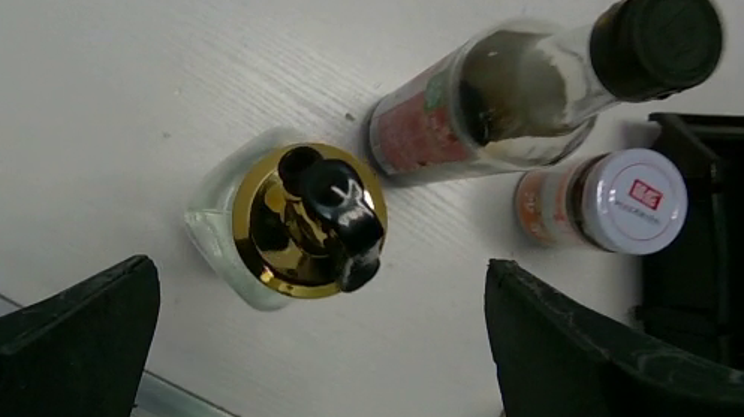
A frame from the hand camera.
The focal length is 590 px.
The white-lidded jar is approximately 0.054 m in width.
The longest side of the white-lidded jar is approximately 0.106 m.
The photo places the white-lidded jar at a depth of 0.331 m.
